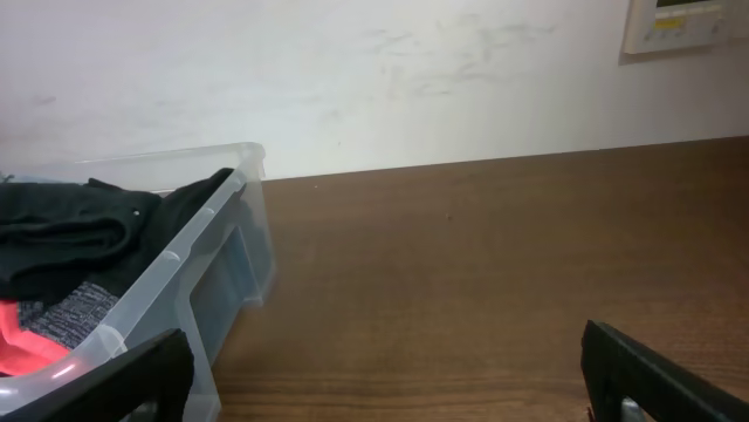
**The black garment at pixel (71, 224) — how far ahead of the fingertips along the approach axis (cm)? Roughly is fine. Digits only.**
14

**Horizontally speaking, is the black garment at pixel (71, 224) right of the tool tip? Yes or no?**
no

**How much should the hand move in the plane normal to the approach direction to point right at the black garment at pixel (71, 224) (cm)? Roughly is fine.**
left by 19; down by 4

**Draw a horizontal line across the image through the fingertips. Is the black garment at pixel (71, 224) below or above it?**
above

